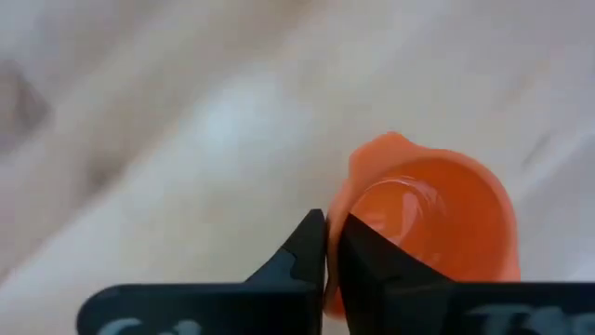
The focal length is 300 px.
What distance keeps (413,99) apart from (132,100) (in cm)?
13.5

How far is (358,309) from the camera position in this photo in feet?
0.24

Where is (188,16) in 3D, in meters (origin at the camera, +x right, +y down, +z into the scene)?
(-0.054, -0.074, 0.143)

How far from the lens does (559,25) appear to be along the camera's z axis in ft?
0.47

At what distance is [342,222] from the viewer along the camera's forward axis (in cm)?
9.2

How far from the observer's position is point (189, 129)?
0.471ft

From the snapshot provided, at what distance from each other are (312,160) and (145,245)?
90mm

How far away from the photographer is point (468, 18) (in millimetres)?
144

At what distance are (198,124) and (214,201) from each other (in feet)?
0.12

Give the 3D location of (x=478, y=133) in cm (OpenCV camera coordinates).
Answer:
(8.6, -1.8, 14.4)

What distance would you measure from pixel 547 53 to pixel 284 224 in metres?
0.15

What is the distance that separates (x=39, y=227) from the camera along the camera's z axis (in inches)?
5.65

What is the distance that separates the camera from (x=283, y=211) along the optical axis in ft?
0.47

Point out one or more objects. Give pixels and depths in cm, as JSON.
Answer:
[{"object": "orange measuring cup", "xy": [437, 223], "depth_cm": 12.7}]

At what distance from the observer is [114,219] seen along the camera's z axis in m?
0.14
